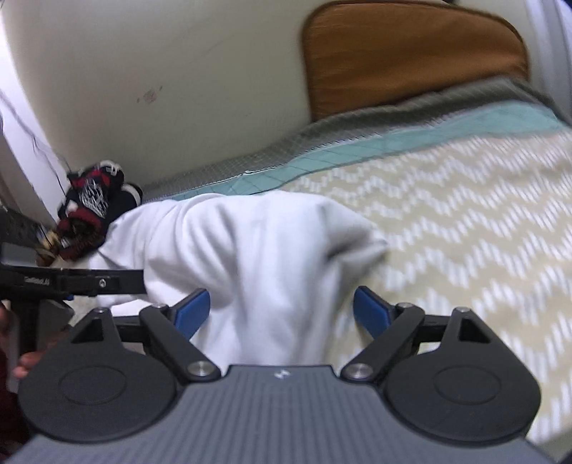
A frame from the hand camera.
From the lens, the point at x=199, y=16 is about 349 mm away.
Of the point at x=477, y=201 and the point at x=463, y=170, the more remote from the camera is the point at x=463, y=170.
Of the point at x=309, y=91 and the point at x=398, y=134, the shallower in depth is the point at x=398, y=134.
Compared with the point at x=412, y=361, the point at x=389, y=139 is farther from the lens by 250 mm.
The point at x=389, y=139 and the point at x=398, y=134 sit about 16 mm from each other.
